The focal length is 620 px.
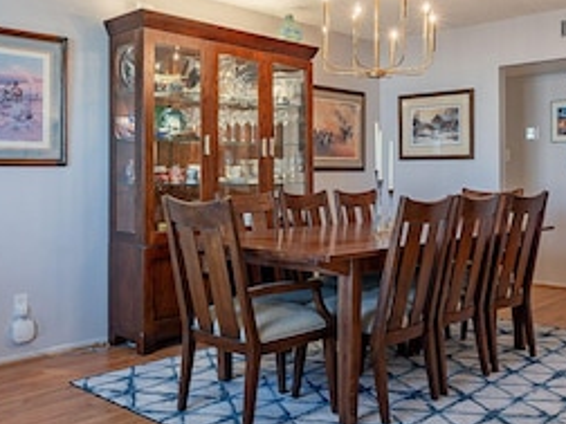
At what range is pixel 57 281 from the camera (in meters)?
3.78

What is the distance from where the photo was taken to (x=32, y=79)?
3587 mm

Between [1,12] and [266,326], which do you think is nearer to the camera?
[266,326]

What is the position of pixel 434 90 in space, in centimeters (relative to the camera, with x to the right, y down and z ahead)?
(142, -116, 576)

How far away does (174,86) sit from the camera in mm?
3895

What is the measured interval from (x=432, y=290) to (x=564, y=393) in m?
0.85

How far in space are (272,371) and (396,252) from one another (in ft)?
3.94

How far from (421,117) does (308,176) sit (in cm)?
172

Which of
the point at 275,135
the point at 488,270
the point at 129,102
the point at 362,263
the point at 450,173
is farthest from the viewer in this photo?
the point at 450,173

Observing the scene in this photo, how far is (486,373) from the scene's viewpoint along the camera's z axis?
10.8 ft

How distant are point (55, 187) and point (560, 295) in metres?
4.30

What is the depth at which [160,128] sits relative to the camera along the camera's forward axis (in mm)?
3848

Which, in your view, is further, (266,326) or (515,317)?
(515,317)

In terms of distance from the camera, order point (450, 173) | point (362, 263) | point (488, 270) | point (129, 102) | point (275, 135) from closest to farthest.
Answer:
1. point (362, 263)
2. point (488, 270)
3. point (129, 102)
4. point (275, 135)
5. point (450, 173)

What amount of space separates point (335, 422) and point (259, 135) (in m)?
2.28

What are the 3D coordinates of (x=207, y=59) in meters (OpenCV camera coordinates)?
(-0.50, -1.02, 4.01)

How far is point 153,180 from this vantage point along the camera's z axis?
3.77 meters

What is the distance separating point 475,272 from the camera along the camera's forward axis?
122 inches

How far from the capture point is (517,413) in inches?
110

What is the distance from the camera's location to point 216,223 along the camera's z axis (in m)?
2.48

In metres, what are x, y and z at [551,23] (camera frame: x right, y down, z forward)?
(2.15, -1.53, 4.90)

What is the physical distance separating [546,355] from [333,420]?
1617mm
